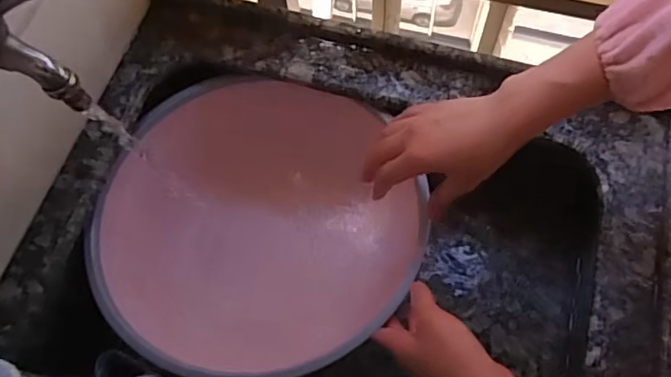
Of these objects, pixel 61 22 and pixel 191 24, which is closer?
pixel 61 22

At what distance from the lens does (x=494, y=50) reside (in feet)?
2.225

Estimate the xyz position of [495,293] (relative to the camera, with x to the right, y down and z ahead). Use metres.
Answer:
(0.186, 0.122, 0.643)

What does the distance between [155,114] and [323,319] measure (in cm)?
28.2

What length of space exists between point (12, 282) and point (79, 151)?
0.130 m

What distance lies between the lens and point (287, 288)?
65.6 cm

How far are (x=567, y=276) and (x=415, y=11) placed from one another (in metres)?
0.426

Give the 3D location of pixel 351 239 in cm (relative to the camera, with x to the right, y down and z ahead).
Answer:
(2.1, 6.0, 67.6)

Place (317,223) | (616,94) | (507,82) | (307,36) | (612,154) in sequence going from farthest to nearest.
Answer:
(317,223) > (307,36) > (612,154) > (507,82) > (616,94)

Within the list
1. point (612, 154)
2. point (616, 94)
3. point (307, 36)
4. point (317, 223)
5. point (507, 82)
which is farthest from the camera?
point (317, 223)

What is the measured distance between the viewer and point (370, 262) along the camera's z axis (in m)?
0.660

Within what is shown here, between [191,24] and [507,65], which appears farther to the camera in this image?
[191,24]

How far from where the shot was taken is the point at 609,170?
0.528 m

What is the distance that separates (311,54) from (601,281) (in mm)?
359

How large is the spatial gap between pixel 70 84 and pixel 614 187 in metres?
0.462

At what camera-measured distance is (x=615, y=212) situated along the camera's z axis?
51.2cm

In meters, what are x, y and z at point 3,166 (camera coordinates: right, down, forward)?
(-0.283, -0.019, 0.524)

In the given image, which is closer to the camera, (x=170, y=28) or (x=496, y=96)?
(x=496, y=96)

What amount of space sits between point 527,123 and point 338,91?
228mm

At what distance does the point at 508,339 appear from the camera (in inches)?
24.44

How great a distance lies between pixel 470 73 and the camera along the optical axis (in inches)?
22.61

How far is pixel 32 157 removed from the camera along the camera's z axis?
1.770 ft

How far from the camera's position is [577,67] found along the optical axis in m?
0.390
